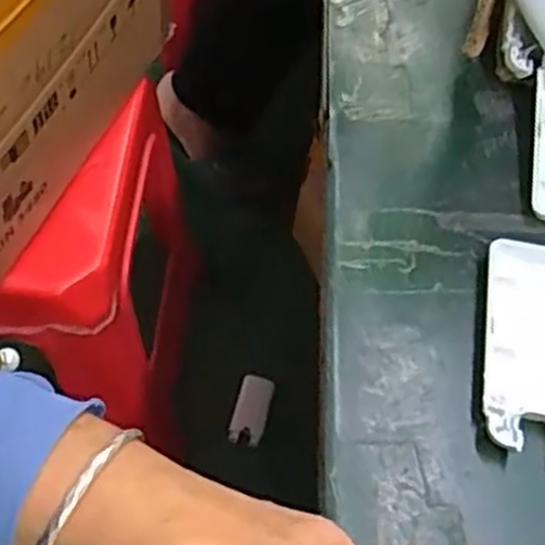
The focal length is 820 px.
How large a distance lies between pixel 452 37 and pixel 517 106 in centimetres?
5.4

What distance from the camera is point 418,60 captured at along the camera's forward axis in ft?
1.432

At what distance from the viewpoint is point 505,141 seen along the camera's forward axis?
414 millimetres

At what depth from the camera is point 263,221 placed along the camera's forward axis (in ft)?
3.977

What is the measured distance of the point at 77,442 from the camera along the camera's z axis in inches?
11.48

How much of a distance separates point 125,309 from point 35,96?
0.828ft

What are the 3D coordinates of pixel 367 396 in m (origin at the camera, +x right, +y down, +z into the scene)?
(0.039, 0.051, 0.349)

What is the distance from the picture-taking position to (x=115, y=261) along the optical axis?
0.705 m

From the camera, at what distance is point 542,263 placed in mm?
373

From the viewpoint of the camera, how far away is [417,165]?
404 mm

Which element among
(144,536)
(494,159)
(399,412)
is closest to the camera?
(144,536)

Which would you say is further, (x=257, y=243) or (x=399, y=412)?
(x=257, y=243)

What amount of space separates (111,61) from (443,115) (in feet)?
1.068

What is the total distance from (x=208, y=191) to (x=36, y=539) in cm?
94.6

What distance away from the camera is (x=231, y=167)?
1176 millimetres

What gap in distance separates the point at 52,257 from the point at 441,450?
1.356 feet

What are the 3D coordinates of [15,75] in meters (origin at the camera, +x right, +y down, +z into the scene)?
(-0.166, -0.128, 0.514)

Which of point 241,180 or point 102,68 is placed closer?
point 102,68

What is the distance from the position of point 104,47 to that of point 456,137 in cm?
32.2

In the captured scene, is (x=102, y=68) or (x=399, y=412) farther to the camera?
(x=102, y=68)

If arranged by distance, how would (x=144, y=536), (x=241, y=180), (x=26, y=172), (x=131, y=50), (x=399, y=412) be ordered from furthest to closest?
(x=241, y=180) > (x=131, y=50) > (x=26, y=172) > (x=399, y=412) > (x=144, y=536)

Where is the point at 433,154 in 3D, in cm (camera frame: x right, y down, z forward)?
(8.0, -5.9, 40.8)

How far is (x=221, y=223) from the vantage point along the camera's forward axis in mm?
1226
